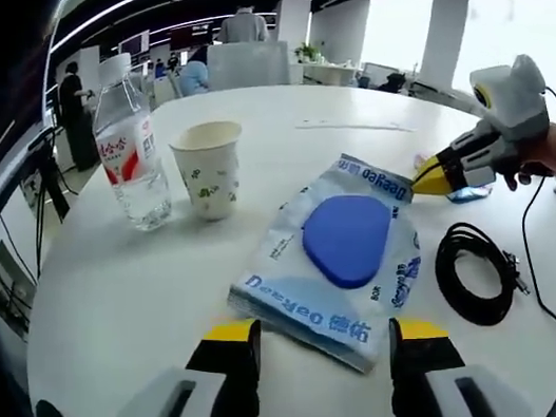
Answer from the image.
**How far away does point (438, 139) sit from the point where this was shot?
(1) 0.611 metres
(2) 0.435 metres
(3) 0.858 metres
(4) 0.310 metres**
2

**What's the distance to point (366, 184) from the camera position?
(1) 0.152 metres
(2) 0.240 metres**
2

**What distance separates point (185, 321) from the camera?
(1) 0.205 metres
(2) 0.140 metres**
2

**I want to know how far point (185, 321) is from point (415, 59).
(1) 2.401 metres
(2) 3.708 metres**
2

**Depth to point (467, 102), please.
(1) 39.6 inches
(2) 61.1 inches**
2

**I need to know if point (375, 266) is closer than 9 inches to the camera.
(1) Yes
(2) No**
1

